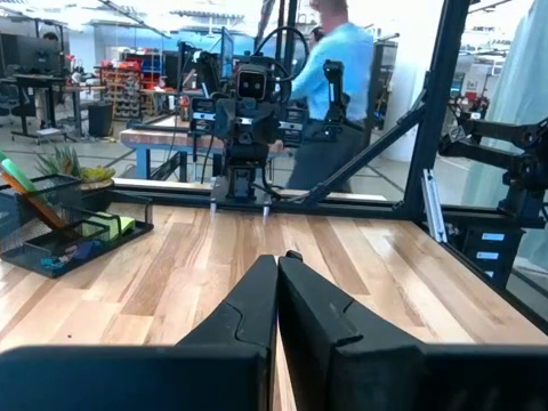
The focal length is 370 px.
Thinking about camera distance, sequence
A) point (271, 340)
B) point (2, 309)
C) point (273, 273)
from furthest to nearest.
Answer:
point (2, 309) > point (273, 273) > point (271, 340)

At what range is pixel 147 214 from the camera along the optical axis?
0.60 m

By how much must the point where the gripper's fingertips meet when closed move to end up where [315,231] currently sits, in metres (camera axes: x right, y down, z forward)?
(0.071, 0.027, 0.567)

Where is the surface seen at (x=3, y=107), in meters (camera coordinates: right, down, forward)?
(-3.289, -1.190, 4.252)

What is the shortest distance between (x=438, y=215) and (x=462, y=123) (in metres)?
0.30

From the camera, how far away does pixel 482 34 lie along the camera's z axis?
407.1 centimetres

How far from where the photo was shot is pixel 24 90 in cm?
426.6

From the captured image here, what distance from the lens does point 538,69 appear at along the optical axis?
2484mm

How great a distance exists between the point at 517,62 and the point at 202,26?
10.450 feet

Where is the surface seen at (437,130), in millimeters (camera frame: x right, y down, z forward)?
(304, -140, 713)

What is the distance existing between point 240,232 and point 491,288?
381mm

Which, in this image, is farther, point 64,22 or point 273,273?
point 64,22

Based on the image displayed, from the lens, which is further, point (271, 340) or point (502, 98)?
point (502, 98)

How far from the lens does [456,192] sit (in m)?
3.77

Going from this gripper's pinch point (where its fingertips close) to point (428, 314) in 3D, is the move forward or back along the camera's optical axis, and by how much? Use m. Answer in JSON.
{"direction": "forward", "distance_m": 0.340}

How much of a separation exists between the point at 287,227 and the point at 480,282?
1.012ft

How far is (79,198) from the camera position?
0.53m

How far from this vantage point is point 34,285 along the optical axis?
1.372 feet

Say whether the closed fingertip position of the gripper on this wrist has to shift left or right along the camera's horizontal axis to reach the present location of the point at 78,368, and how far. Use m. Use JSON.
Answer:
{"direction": "left", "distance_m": 0.021}

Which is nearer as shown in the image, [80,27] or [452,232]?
[452,232]

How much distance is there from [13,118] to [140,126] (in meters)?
3.81

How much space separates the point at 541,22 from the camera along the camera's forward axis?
2.43m

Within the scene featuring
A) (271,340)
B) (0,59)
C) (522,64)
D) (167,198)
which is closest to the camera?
(271,340)

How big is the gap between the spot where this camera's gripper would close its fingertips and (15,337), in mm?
352

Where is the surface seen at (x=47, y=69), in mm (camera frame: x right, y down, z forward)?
(-2735, -1647, 4258)

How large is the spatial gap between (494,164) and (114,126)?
15.463 feet

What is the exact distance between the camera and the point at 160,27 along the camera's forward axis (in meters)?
4.27
